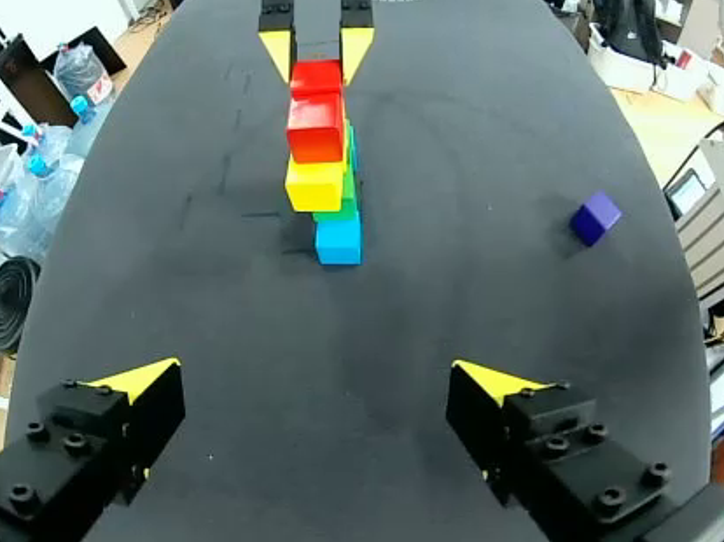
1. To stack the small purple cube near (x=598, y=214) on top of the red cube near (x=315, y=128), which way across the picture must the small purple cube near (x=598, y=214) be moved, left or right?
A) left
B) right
A
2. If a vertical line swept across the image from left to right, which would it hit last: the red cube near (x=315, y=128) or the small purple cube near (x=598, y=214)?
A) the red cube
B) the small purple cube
B
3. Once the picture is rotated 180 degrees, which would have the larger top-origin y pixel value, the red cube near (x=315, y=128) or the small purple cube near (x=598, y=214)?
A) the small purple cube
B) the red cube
B
